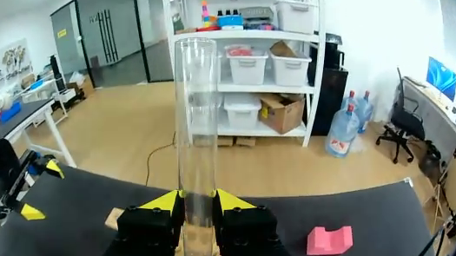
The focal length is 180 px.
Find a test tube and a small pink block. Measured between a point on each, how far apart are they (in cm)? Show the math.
Test tube: at (196, 98), depth: about 9.2 cm
Small pink block: at (324, 243), depth: about 20.6 cm
Gap across the image: about 29.1 cm
Depth gap = 20.6 - 9.2 = 11.4 cm
Total distance = sqrt(gap across the image^2 + depth gap^2) = sqrt(29.1^2 + 11.4^2) = 31.3 cm
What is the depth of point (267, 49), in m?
1.47
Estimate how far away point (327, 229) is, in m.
0.26
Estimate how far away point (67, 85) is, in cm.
305.8
